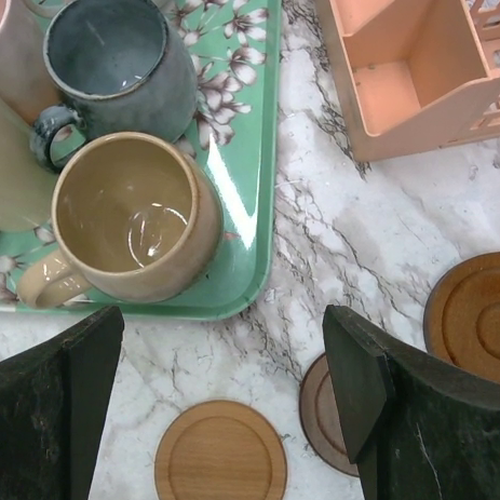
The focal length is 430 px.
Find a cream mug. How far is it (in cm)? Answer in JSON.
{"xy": [137, 216], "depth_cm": 30.5}
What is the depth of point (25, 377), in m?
0.09
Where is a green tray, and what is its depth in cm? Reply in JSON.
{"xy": [231, 38], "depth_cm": 35.7}
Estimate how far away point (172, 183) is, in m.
0.28
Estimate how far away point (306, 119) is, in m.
0.34
